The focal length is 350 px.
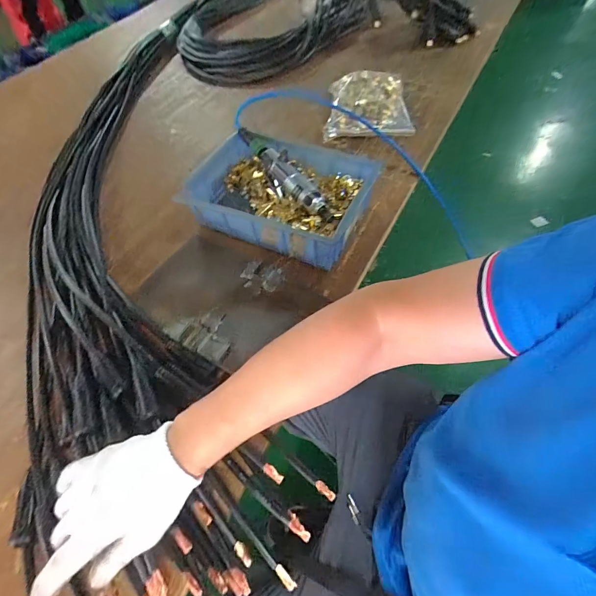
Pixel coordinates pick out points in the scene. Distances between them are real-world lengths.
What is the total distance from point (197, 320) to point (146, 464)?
21.4 cm

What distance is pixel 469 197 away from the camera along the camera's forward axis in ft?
6.18

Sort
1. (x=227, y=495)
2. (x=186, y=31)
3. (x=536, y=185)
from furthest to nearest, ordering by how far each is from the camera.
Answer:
(x=536, y=185), (x=186, y=31), (x=227, y=495)

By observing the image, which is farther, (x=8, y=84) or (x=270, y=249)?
(x=8, y=84)

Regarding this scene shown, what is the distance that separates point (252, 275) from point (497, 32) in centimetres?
115.2

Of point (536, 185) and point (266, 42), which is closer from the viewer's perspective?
point (266, 42)

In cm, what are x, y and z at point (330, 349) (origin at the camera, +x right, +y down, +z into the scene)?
(3.2, 5.1, 34.5)

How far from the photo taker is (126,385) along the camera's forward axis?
16.95 inches

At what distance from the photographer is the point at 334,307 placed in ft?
1.17

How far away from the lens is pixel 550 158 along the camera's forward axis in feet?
6.45

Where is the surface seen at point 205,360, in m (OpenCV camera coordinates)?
(-0.128, 0.086, 0.483)

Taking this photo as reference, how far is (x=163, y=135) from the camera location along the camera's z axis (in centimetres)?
82.7

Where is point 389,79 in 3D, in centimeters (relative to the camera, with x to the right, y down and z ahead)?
(20.8, -49.6, 79.3)

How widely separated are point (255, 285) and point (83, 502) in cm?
33.3

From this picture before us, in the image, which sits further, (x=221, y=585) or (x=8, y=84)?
(x=8, y=84)

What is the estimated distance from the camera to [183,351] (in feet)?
1.59

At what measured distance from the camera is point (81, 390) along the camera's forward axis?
42.7cm

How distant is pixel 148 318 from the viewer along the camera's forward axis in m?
0.52

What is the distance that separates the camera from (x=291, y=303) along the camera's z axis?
0.53 metres

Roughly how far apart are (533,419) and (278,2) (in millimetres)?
1341

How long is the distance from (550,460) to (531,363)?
6.6 centimetres

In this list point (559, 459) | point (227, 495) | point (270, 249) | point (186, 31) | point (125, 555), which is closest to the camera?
point (559, 459)

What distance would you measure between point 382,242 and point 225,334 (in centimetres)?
31.9
